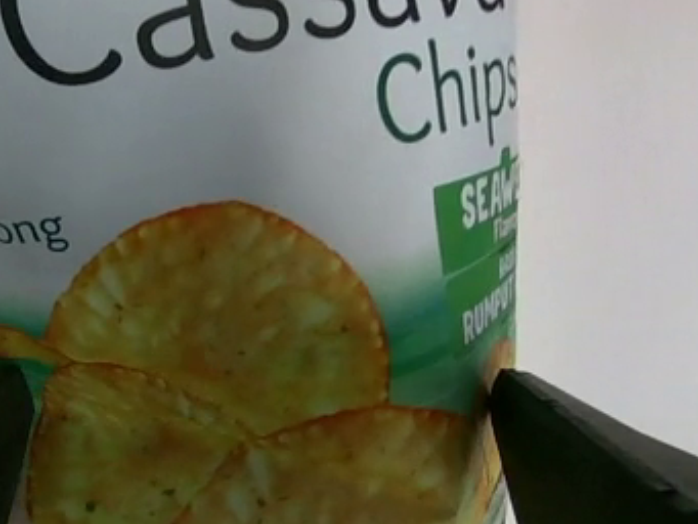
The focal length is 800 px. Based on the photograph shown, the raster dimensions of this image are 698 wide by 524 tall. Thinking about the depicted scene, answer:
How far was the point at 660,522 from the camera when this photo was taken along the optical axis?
9.2 cm

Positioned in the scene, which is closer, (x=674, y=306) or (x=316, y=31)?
(x=316, y=31)

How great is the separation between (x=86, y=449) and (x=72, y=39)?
61mm

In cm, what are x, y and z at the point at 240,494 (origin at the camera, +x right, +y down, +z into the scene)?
(-1.8, 3.8, 12.7)

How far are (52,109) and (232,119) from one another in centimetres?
2.4

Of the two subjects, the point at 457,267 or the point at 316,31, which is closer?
the point at 316,31

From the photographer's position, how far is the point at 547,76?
27.8 cm

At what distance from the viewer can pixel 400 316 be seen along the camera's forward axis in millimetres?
128

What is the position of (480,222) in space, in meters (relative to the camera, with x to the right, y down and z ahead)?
(0.021, -0.006, 0.136)

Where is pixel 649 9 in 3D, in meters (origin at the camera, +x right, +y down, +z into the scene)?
(0.110, -0.093, 0.307)

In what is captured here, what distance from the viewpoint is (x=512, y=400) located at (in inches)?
5.64

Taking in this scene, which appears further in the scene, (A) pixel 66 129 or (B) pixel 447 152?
(B) pixel 447 152

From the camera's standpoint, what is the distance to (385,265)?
4.91 inches

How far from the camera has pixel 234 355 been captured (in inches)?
4.74

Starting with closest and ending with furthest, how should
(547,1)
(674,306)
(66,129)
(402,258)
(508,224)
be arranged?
(66,129), (402,258), (508,224), (547,1), (674,306)

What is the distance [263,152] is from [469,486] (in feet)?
0.24

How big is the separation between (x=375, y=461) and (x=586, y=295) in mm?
186

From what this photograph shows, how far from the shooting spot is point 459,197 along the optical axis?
0.428ft

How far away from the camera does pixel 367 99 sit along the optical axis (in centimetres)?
11.7

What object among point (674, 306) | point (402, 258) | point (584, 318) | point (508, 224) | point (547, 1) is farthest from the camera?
point (674, 306)

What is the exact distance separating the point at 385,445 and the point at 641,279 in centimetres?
21.3

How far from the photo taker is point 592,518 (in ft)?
0.36

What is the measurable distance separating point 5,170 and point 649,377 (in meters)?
0.28
